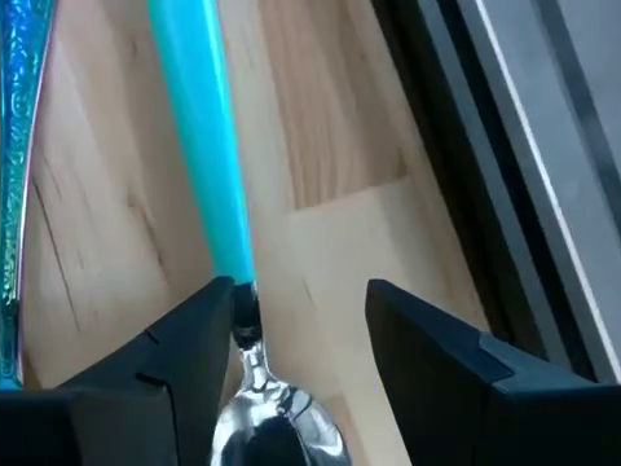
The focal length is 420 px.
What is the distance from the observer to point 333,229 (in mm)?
121

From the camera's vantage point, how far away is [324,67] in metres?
0.12

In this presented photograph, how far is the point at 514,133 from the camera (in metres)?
0.12

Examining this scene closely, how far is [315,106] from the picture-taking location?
123 mm

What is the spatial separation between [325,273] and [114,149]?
0.217 feet

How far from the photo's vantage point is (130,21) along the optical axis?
10.9 centimetres

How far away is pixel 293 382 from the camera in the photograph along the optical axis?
0.377ft

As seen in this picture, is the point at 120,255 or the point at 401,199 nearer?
the point at 120,255

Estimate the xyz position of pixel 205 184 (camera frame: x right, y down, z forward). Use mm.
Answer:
(-27, -12, 106)

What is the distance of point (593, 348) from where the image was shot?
0.12 m

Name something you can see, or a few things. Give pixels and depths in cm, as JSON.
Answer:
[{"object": "patterned teal handle", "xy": [10, 194], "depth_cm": 9.6}, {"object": "teal-handled silver spoon", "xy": [206, 143], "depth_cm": 10.6}]

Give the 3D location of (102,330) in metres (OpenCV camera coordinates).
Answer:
(-0.053, 0.025, 0.102)

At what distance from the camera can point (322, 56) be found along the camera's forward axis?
124 mm

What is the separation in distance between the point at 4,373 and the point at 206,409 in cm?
5.4

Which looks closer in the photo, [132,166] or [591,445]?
[591,445]

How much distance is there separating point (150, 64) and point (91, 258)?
0.05 meters

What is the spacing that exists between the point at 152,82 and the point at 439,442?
0.350 feet
